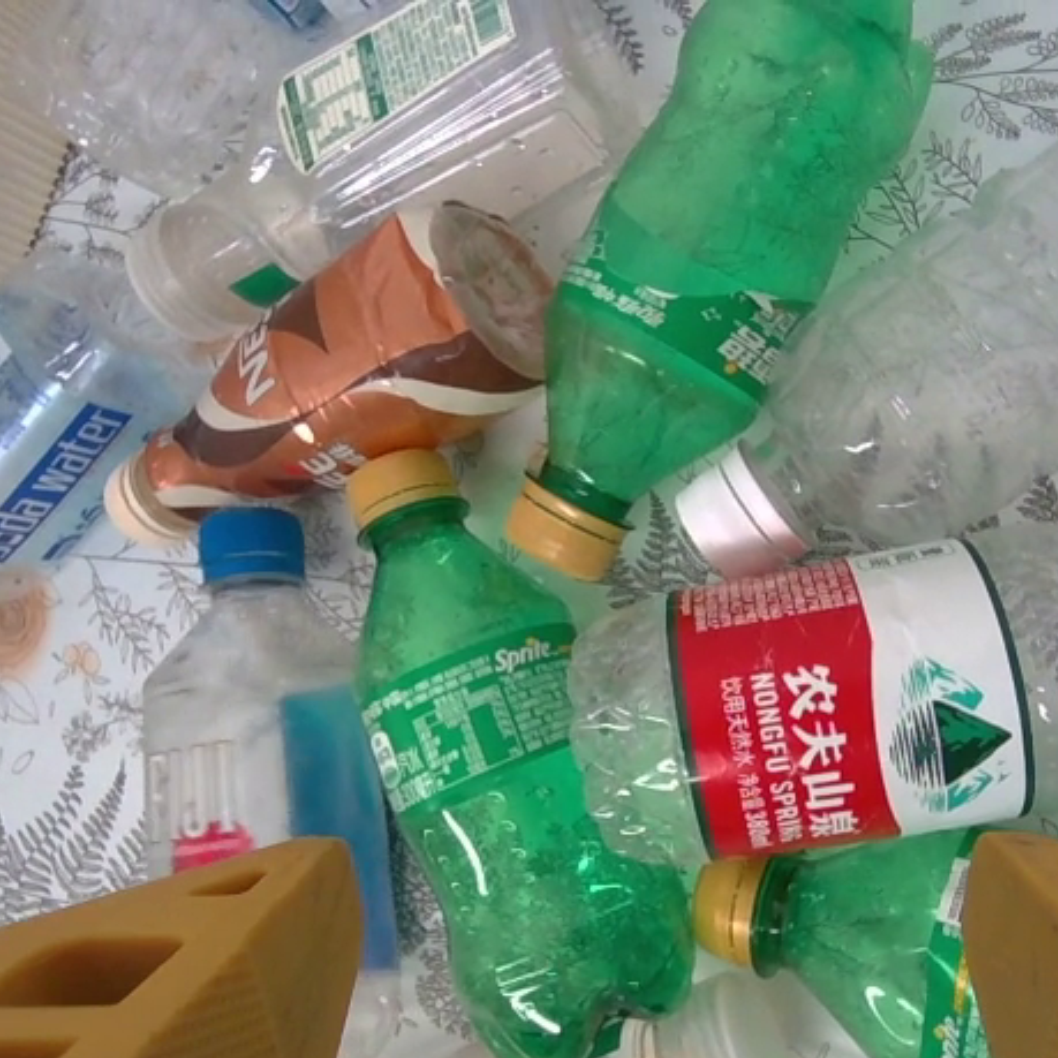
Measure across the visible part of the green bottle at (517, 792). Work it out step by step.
Real size ≈ 15.9 cm
Opposite edges: (395, 455), (609, 1044)
Size in the image = √((609 − 395)² + (1044 − 455)²) = 627 px
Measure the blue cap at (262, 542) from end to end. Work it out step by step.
Real size ≈ 3.0 cm
Opposite edges: (198, 546), (302, 541)
Size in the image = √((302 − 198)² + (546 − 541)²) = 104 px
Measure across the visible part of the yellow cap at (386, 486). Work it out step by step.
Real size ≈ 2.8 cm
Opposite edges: (350, 499), (448, 465)
Size in the image = √((448 − 350)² + (499 − 465)²) = 104 px
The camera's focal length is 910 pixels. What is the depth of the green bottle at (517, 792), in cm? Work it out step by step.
Distance from the camera = focal length × real size ÷ size in the image = 910 × 15.9 ÷ 627 = 23.1 cm
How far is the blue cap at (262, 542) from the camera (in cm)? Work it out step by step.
Distance from the camera = focal length × real size ÷ size in the image = 910 × 3.0 ÷ 104 = 26.2 cm
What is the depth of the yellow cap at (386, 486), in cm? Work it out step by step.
Distance from the camera = focal length × real size ÷ size in the image = 910 × 2.8 ÷ 104 = 24.5 cm
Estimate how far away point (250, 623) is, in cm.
26.0
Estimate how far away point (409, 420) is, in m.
0.243
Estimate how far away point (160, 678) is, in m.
0.257
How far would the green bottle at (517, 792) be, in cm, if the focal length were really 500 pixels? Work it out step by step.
Distance from the camera = focal length × real size ÷ size in the image = 500 × 15.9 ÷ 627 = 12.7 cm
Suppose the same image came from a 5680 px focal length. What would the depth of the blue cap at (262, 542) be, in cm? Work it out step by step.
Distance from the camera = focal length × real size ÷ size in the image = 5680 × 3.0 ÷ 104 = 163.8 cm
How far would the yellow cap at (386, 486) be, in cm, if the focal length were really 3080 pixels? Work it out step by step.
Distance from the camera = focal length × real size ÷ size in the image = 3080 × 2.8 ÷ 104 = 82.9 cm
